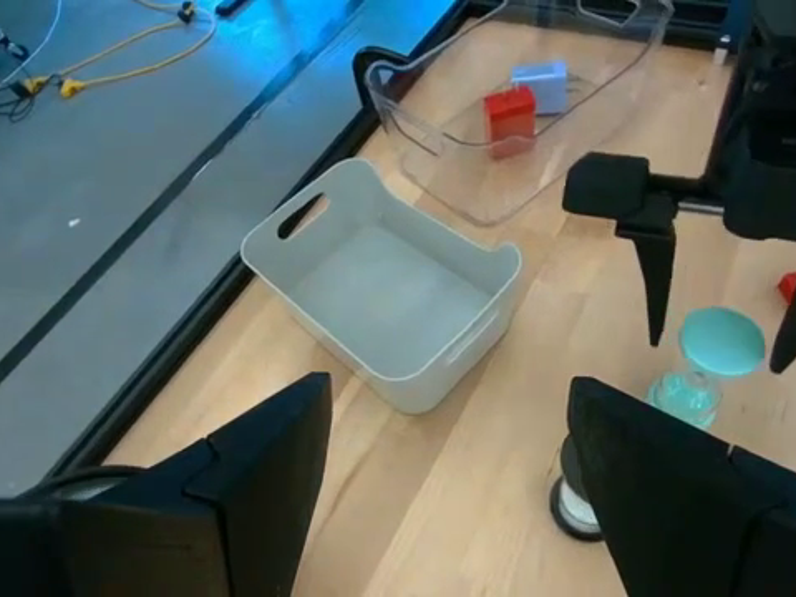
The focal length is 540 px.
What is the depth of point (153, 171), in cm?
198.7
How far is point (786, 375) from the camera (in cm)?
38.1
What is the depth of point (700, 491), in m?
0.066
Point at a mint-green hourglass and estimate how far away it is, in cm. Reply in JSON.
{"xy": [722, 340], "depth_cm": 30.2}
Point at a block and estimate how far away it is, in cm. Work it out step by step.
Location: (546, 77)
Endpoints: (538, 63), (543, 114)
Apparent size = √((543 - 538)² + (114 - 63)²) = 51 px
True size ≈ 5.0 cm
Depth = focal length · true size / apparent size = 540 · 5.0 / 51 = 52.9 cm
